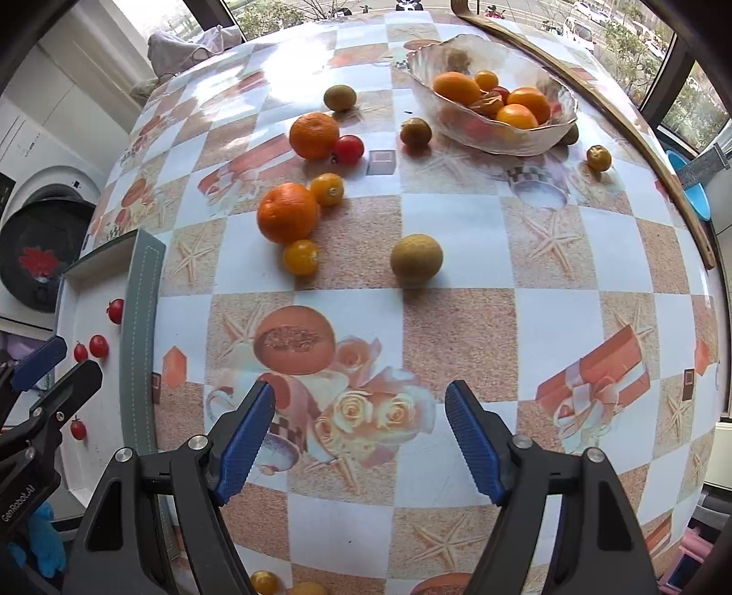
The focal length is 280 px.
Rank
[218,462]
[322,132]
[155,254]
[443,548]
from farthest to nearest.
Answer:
[155,254]
[322,132]
[443,548]
[218,462]

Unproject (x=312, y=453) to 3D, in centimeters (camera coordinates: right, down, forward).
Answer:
(-2.7, 8.1, 14.6)

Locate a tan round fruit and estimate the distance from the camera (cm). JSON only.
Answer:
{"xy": [416, 255], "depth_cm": 13.4}

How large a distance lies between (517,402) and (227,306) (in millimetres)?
189

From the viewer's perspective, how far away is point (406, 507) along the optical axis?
0.130 meters

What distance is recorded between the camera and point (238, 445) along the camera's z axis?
0.074 meters

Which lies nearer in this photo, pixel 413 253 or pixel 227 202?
pixel 413 253

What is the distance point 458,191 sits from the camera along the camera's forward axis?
0.530 ft

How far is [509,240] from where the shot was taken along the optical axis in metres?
0.149

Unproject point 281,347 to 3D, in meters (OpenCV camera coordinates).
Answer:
(-0.046, 0.021, 0.163)

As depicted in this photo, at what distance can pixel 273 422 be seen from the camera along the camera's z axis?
0.154 metres

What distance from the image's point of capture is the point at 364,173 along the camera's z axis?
0.177m

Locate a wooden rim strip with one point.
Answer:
(644, 149)

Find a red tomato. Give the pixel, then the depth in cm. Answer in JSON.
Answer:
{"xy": [348, 149], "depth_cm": 16.6}

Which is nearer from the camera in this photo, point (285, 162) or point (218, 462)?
point (218, 462)

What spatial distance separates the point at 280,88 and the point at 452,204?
231mm

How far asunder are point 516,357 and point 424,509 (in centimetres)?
10.0

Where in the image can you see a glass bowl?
(526, 133)

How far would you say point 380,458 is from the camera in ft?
0.457

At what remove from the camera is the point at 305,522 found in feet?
0.451

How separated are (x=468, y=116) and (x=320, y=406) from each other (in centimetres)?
18.7
